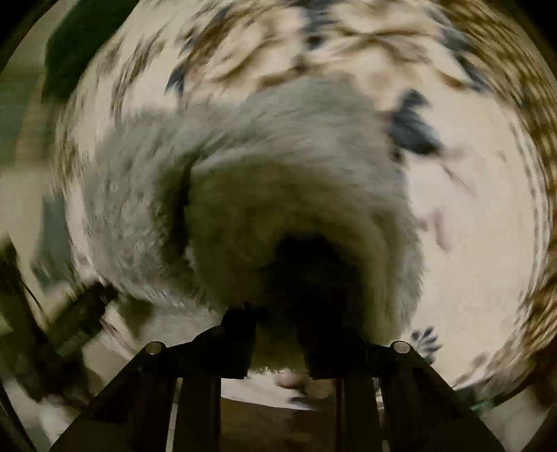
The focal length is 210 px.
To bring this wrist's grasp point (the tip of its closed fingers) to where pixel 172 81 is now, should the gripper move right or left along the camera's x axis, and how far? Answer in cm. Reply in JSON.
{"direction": "left", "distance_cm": 14.5}

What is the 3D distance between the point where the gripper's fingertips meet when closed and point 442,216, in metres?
0.136

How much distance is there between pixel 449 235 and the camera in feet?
0.423

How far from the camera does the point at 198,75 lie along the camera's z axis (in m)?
0.194

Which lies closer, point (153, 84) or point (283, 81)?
point (283, 81)

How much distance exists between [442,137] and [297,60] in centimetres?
14.3

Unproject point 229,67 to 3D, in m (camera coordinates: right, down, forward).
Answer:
(-0.052, -0.183, 0.177)

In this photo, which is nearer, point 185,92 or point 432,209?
point 432,209

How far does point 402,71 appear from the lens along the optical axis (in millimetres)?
116

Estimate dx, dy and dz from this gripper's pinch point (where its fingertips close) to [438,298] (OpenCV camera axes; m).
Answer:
(0.136, 0.017, 0.011)

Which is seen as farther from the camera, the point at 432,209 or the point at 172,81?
the point at 172,81

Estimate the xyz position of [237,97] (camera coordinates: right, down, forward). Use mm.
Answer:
(-40, -137, 179)

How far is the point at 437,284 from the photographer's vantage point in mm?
138

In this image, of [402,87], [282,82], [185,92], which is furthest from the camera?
[185,92]

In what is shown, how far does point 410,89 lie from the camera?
118mm

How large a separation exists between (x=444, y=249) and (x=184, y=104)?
12.06 inches

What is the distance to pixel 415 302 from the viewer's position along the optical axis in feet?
0.480

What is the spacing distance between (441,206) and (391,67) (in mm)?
123

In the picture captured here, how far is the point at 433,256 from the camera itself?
13.7cm

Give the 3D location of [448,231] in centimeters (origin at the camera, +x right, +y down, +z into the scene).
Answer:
(13.3, -0.3, 12.9)

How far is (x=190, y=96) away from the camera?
0.663 ft

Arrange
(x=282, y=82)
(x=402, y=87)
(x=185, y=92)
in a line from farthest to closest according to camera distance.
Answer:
(x=185, y=92) → (x=282, y=82) → (x=402, y=87)

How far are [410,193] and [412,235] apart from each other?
0.032m

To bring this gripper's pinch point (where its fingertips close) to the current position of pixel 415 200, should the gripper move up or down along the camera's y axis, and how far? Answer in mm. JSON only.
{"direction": "up", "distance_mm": 63}

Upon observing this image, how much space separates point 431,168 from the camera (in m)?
0.127

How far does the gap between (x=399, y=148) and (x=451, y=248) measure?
0.088 metres

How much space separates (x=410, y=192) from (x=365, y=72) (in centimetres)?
10.7
